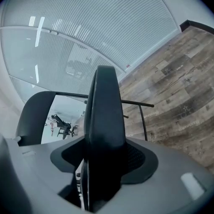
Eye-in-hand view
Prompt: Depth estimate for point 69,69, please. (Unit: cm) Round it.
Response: Approximately 80 centimeters.

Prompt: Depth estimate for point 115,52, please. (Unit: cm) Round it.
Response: Approximately 65 centimeters.

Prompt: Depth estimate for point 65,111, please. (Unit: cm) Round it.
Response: Approximately 200 centimeters.

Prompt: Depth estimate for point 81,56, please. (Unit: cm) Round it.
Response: Approximately 67 centimeters.

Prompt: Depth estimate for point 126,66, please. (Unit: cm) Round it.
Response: Approximately 83 centimeters.

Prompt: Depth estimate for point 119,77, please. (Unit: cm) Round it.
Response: Approximately 99 centimeters.

